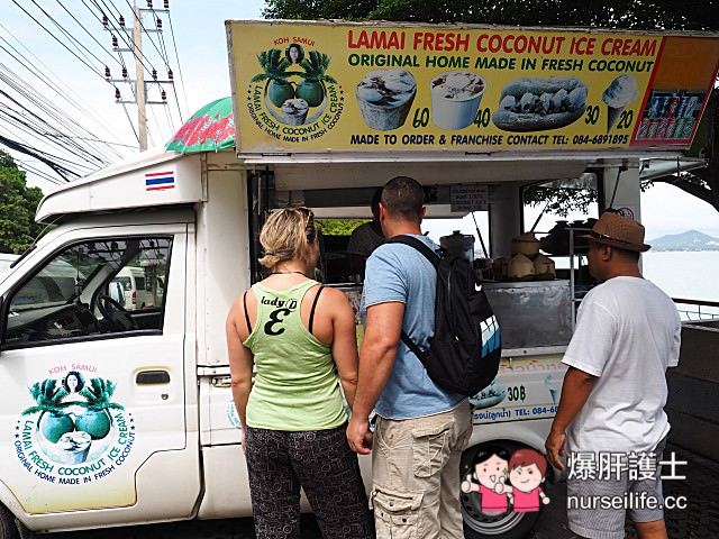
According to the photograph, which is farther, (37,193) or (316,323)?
(37,193)

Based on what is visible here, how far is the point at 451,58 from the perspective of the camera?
268 centimetres

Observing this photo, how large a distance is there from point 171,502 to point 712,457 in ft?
14.0

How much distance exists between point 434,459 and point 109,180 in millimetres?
2294

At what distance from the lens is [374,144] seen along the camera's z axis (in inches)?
109

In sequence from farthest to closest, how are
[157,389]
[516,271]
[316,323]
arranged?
1. [516,271]
2. [157,389]
3. [316,323]

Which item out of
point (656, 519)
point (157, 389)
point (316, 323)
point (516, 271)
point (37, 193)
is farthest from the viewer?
point (37, 193)

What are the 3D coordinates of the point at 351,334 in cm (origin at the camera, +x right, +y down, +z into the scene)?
(-3, 26, 226)

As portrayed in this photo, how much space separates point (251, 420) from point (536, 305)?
200cm

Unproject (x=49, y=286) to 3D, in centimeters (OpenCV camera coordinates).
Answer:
(-173, 10, 317)

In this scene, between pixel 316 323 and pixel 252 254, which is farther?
pixel 252 254

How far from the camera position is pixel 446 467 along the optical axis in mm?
2531

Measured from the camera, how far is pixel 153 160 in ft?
10.3

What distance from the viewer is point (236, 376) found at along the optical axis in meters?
2.42

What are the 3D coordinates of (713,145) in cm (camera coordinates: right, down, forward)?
(238, -83, 382)

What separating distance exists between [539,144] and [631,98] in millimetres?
528

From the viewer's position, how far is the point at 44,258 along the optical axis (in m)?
3.11

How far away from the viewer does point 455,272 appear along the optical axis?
7.77 feet

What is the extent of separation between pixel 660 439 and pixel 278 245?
187cm

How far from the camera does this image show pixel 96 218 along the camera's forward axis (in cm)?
328

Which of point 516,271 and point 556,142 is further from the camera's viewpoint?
point 516,271

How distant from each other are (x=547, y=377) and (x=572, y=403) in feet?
2.96

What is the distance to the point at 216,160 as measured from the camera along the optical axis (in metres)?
3.13
